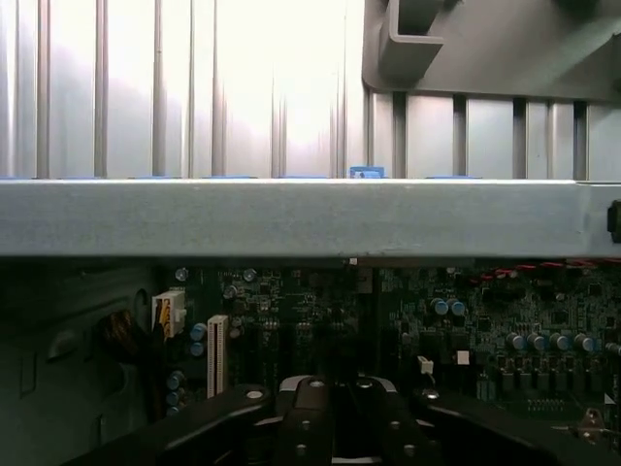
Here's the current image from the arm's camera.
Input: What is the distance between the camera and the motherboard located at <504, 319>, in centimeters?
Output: 22.9 centimeters.
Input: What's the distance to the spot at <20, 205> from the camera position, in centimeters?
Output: 8.3 centimeters.
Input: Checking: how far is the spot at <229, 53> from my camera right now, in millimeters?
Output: 251 millimeters.
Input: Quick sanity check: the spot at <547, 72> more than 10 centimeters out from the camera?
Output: Yes.
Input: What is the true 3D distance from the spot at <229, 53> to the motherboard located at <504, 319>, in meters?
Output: 0.242 meters.
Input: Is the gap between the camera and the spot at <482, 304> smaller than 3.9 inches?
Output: No.
